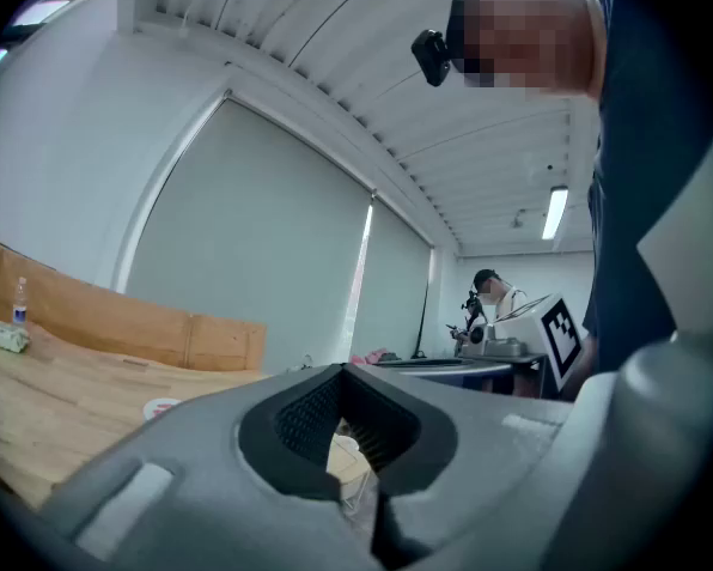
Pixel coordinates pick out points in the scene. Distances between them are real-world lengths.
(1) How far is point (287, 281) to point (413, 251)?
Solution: 6.8 ft.
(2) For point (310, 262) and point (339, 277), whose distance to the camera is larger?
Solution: Point (339, 277).
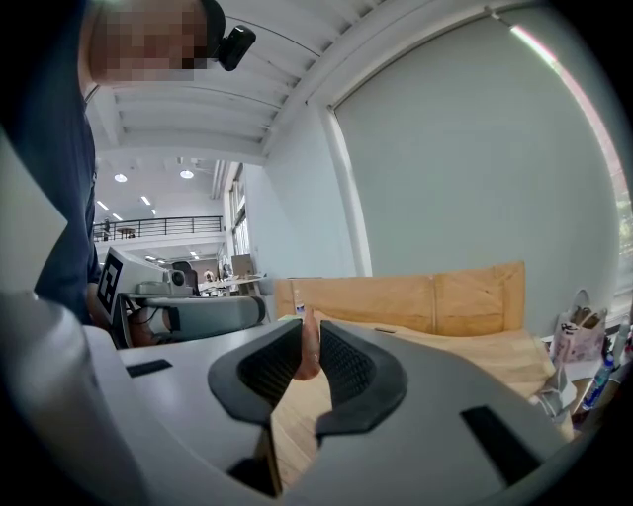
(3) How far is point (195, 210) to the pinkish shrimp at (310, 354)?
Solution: 23.8 ft.
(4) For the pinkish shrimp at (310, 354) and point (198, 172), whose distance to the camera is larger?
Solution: Point (198, 172).
